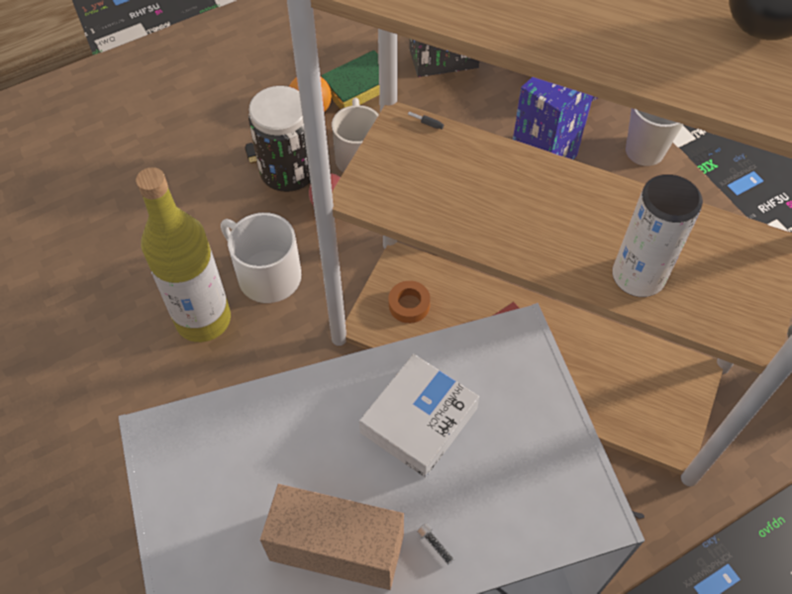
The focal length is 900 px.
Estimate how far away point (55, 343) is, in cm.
119.8
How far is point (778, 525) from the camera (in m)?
1.877
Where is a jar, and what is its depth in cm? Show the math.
Position in the image: (279, 139)
Endpoints: (271, 88), (285, 191)
Span in pixels = sqrt((285 - 271)^2 + (191 - 88)^2) = 104 px
Actual span: about 15.2 cm
Depth = focal length * actual span / span in pixels = 900 * 15.2 / 104 = 131.5 cm
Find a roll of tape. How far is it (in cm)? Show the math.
Position in the image: (412, 291)
Endpoints: (409, 280), (409, 323)
Span in pixels = 323 - 280 = 43 px
Actual span: about 6.0 cm
Depth = focal length * actual span / span in pixels = 900 * 6.0 / 43 = 125.6 cm
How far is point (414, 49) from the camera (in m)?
1.433
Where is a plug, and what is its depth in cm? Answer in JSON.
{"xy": [428, 121], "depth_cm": 99.7}
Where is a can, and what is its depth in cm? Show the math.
Position in the image: (656, 234)
Endpoints: (629, 222), (681, 247)
Span in pixels = sqrt((681 - 629)^2 + (247 - 222)^2) = 58 px
Actual span: about 5.1 cm
Depth = focal length * actual span / span in pixels = 900 * 5.1 / 58 = 79.1 cm
